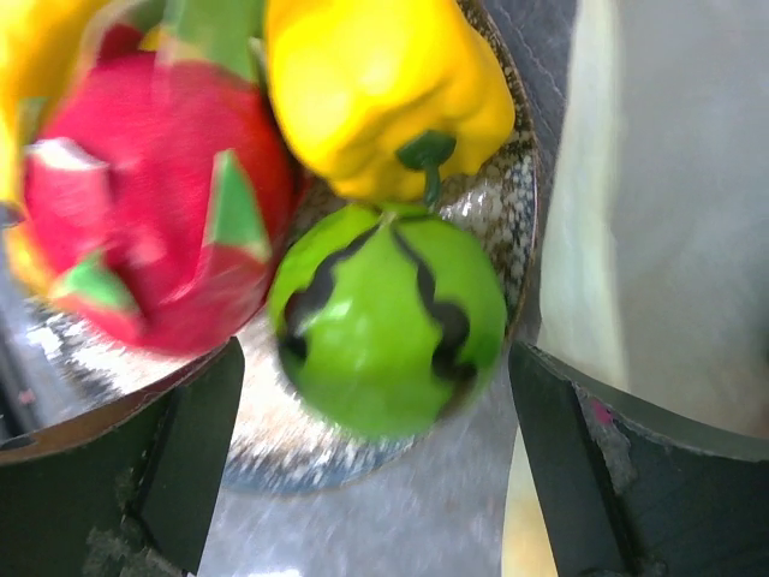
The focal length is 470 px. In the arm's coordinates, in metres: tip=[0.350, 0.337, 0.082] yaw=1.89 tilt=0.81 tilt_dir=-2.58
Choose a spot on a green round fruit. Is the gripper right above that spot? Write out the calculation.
Green round fruit: at (385, 317)
Where the gripper would land: (376, 355)
Offset right in the picture ~ 0.007 m
Offset up in the picture ~ 0.015 m
Picture right, in the arm's axes = (cos(yaw), sin(yaw)) = (cos(1.89), sin(1.89)) = (-0.314, 0.949)
Picture up, in the arm's axes = (-sin(yaw), cos(yaw)) = (-0.949, -0.314)
Move = offset right * picture right + offset up * picture up = 0.007 * (-0.314, 0.949) + 0.015 * (-0.949, -0.314) = (-0.016, 0.002) m
Goal = tip + move = (0.350, 0.337) + (-0.016, 0.002) = (0.334, 0.339) m
Length of the move = sqrt((-0.016)**2 + 0.002**2) = 0.016 m
Lined up (within 0.02 m)? 0.016 < 0.02, so yes
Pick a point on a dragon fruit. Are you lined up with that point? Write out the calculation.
Dragon fruit: at (145, 228)
Where the gripper would land: (376, 355)
Offset right in the picture ~ -0.064 m
Offset up in the picture ~ 0.040 m
Picture right, in the arm's axes = (cos(yaw), sin(yaw)) = (cos(1.89), sin(1.89)) = (-0.314, 0.949)
Picture up, in the arm's axes = (-sin(yaw), cos(yaw)) = (-0.949, -0.314)
Move = offset right * picture right + offset up * picture up = -0.064 * (-0.314, 0.949) + 0.040 * (-0.949, -0.314) = (-0.018, -0.073) m
Goal = tip + move = (0.350, 0.337) + (-0.018, -0.073) = (0.332, 0.264) m
Length of the move = sqrt((-0.018)**2 + (-0.073)**2) = 0.075 m
Lined up (within 0.02 m)? 0.075 >= 0.02, so no
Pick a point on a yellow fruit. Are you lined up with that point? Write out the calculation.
Yellow fruit: at (373, 90)
Where the gripper would land: (376, 355)
Offset right in the picture ~ 0.002 m
Offset up in the picture ~ 0.078 m
Picture right, in the arm's axes = (cos(yaw), sin(yaw)) = (cos(1.89), sin(1.89)) = (-0.314, 0.949)
Picture up, in the arm's axes = (-sin(yaw), cos(yaw)) = (-0.949, -0.314)
Move = offset right * picture right + offset up * picture up = 0.002 * (-0.314, 0.949) + 0.078 * (-0.949, -0.314) = (-0.075, -0.023) m
Goal = tip + move = (0.350, 0.337) + (-0.075, -0.023) = (0.275, 0.314) m
Length of the move = sqrt((-0.075)**2 + (-0.023)**2) = 0.078 m
Lined up (within 0.02 m)? 0.078 >= 0.02, so no
